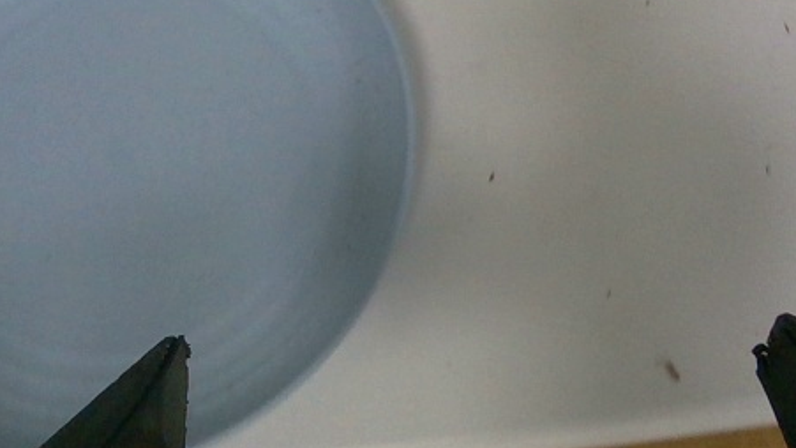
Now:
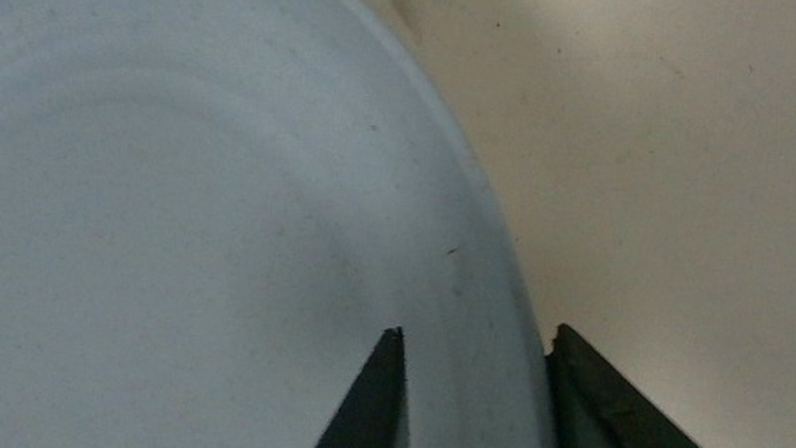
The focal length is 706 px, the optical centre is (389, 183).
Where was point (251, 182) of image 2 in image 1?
out of view
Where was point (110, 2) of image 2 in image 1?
out of view
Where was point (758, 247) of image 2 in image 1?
out of view
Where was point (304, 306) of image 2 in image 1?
out of view
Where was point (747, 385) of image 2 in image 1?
out of view
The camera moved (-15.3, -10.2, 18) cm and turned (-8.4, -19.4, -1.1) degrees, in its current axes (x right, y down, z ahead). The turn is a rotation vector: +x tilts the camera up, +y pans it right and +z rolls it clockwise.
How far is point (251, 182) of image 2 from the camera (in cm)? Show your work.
Match in image 1: out of view, so can't triangulate
Depth ~ 14.6 cm
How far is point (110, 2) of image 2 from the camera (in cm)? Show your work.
Match in image 1: out of view, so can't triangulate
Depth ~ 15.5 cm
